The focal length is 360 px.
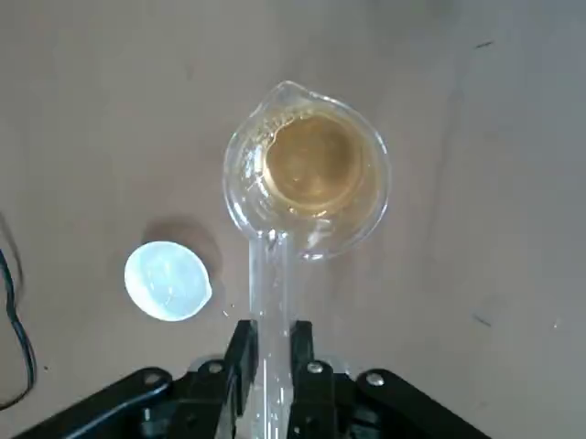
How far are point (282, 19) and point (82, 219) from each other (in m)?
0.216

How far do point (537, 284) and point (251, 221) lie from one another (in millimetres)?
229

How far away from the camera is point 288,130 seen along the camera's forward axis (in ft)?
0.783

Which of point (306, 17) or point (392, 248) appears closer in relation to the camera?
point (306, 17)

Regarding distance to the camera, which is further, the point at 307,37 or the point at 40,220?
the point at 40,220

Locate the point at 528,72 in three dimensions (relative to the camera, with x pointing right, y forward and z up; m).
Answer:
(0.153, 0.231, 0.100)

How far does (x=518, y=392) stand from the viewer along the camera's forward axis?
30.7 centimetres

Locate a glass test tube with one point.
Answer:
(273, 294)

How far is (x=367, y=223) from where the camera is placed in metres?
0.252

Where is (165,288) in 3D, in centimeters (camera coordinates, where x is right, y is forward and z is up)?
(-10.1, 27.7, -5.0)

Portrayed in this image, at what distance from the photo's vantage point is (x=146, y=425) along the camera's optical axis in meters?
0.099

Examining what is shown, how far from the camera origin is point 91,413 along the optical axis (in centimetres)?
8.8

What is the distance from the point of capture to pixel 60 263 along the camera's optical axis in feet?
0.985

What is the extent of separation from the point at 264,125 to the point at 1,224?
0.256 m

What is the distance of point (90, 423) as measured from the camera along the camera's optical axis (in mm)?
85

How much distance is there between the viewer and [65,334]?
32.3 centimetres

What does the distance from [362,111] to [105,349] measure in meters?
0.305

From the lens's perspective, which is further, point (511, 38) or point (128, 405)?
point (511, 38)
